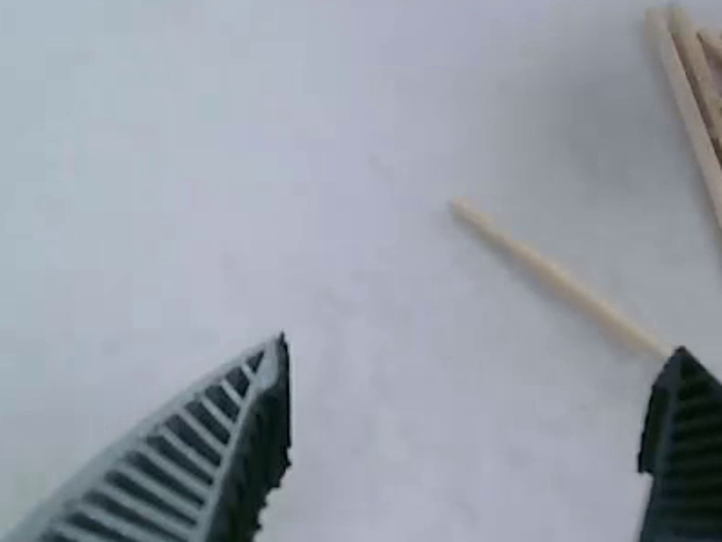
sensor-to-single chopstick located at (559, 281) distance: 258 millimetres.
which farther the spot at (62, 144) vs the spot at (711, 8): The spot at (62, 144).
camera range to the spot at (302, 124): 314 millimetres.
the spot at (711, 8) distance from the single chopstick located at (559, 281): 115 millimetres.
the spot at (608, 419) camera depth: 239 millimetres.
nearer of the spot at (33, 33) and the spot at (315, 382): The spot at (315, 382).
the spot at (302, 124) / the spot at (608, 419) distance: 154 millimetres.
the spot at (291, 159) depth from viewpoint: 308 millimetres.
